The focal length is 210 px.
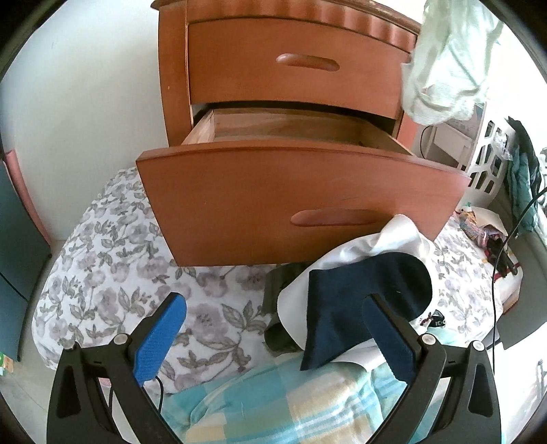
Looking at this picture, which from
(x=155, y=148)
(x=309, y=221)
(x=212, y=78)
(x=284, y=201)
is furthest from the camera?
(x=155, y=148)

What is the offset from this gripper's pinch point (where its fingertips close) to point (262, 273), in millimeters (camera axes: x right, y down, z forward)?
(-20, 38, 255)

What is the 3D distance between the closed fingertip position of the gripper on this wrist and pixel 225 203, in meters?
0.09

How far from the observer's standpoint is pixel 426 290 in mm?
185

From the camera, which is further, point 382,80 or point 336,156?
point 382,80

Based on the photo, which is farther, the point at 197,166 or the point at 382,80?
the point at 382,80

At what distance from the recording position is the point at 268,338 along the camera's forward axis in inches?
11.11

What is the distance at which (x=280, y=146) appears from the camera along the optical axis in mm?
151

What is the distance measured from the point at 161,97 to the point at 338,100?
0.29 m

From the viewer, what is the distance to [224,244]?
221 mm

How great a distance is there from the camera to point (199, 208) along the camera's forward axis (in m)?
0.18

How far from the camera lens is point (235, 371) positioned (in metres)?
0.26

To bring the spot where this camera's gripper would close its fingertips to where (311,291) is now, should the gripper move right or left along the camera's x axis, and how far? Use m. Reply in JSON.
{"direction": "right", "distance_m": 0.038}

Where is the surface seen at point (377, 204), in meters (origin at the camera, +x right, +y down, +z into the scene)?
(0.111, -0.032, 0.199)

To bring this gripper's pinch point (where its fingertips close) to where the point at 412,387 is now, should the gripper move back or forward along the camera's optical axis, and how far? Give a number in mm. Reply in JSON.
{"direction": "back", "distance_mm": 91}

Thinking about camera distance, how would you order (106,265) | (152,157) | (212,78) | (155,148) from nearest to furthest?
(152,157) → (212,78) → (106,265) → (155,148)

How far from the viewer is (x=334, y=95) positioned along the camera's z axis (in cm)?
28.3

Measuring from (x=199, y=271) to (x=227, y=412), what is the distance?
276 mm

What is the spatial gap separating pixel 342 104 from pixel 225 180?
0.27 metres

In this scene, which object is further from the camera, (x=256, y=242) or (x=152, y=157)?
(x=256, y=242)

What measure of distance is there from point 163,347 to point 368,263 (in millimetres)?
206

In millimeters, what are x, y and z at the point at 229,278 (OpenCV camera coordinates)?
(-79, 80, 374)

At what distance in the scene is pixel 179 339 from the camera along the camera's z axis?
28.3 cm

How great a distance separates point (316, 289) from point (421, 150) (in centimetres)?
89.8

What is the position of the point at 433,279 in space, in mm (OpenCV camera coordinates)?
(191, 53, 191)

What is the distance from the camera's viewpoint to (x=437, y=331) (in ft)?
0.59

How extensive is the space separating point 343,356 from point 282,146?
191 mm
